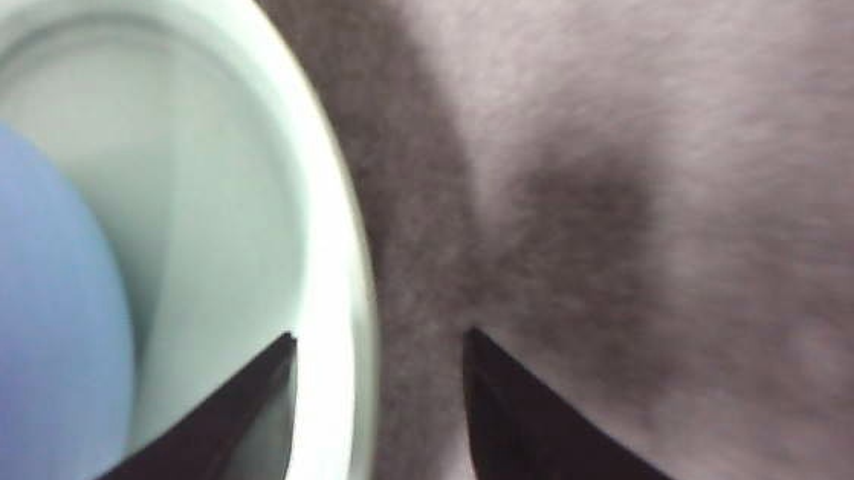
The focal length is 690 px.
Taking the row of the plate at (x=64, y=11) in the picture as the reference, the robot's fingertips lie below it.
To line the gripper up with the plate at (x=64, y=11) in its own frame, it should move 7.6 cm to the left and 5.2 cm up.
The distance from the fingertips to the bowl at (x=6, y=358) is 6.3 cm.
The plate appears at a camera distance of 16.7 cm.
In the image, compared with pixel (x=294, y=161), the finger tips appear lower.
